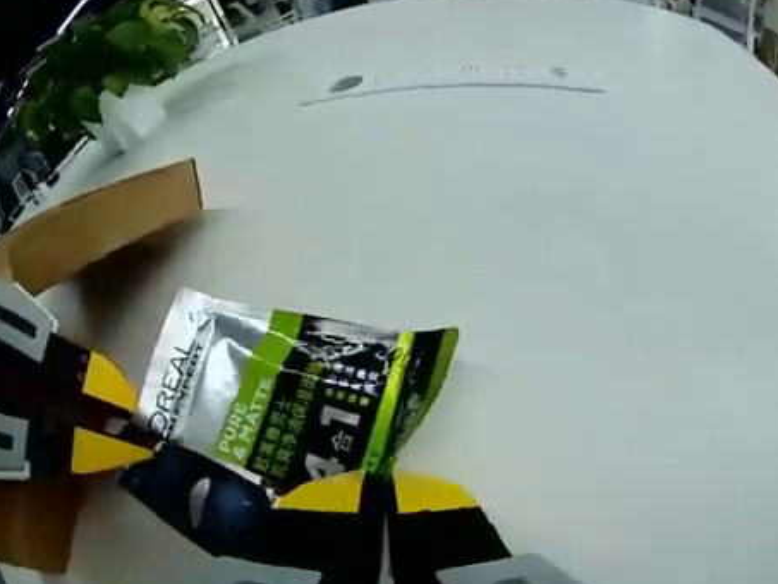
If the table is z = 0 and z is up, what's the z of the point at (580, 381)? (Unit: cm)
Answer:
0.0
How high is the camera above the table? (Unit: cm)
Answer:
13.2
